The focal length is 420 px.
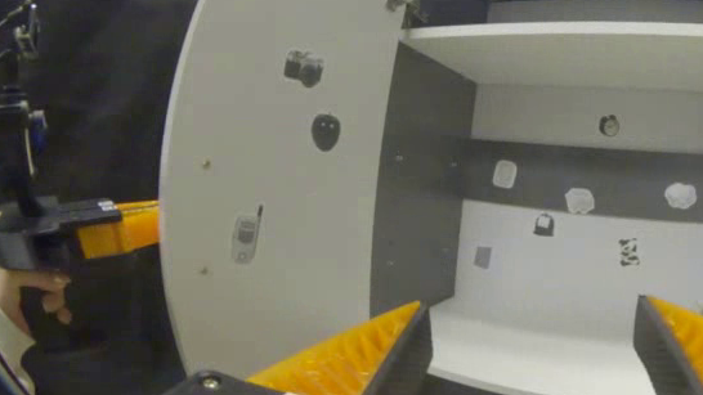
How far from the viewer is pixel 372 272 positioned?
52.1 cm

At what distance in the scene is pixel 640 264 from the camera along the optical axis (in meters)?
0.502

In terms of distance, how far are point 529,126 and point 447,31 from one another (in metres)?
0.263

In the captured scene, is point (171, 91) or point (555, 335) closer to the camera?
point (171, 91)

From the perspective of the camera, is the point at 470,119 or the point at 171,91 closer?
the point at 171,91

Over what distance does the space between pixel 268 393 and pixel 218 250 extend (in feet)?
0.908

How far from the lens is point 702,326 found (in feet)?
0.296

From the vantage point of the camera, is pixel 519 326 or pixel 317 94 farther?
pixel 519 326

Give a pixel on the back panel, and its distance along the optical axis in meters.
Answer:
(601, 203), 0.538 meters

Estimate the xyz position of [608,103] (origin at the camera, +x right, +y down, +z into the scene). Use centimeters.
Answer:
(38.3, -15.9, 51.7)

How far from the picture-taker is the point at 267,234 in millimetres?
393

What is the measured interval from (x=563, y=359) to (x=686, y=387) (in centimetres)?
51.6

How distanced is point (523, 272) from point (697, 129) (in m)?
0.386

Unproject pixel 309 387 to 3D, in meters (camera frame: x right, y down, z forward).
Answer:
(-0.017, 0.059, 0.105)

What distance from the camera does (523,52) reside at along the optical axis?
1.433 ft

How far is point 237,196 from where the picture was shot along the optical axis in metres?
0.362

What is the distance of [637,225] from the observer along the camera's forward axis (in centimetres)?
50.1

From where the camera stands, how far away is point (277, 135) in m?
0.383
